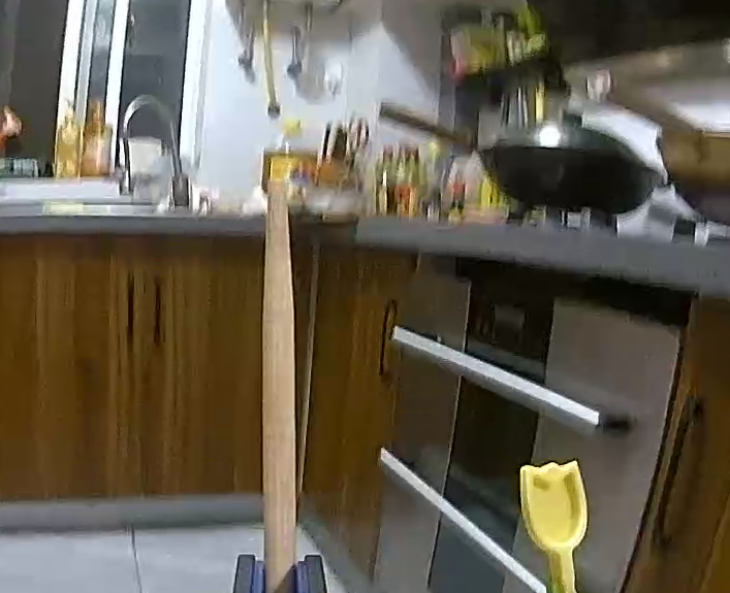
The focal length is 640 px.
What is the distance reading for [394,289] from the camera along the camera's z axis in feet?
3.77

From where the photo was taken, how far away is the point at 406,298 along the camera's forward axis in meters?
1.10

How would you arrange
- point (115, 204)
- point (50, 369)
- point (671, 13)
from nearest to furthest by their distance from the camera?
point (671, 13) < point (50, 369) < point (115, 204)

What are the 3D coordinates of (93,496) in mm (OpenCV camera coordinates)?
(-652, 469, 1374)

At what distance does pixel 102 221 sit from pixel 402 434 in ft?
2.60

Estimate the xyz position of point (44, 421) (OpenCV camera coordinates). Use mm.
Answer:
(-736, 269, 1314)

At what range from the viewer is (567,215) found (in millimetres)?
1176

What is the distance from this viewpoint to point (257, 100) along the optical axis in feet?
6.49

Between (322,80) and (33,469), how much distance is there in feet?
4.86

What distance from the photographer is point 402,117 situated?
107.0cm

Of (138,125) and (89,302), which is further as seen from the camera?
(138,125)

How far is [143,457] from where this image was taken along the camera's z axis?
1.41 m

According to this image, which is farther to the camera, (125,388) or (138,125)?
(138,125)

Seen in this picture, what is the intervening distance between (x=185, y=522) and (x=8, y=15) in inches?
68.75

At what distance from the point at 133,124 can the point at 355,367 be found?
1.15 metres

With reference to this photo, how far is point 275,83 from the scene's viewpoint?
6.515 ft

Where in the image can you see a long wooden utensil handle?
(280,368)

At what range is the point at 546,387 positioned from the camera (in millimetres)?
742
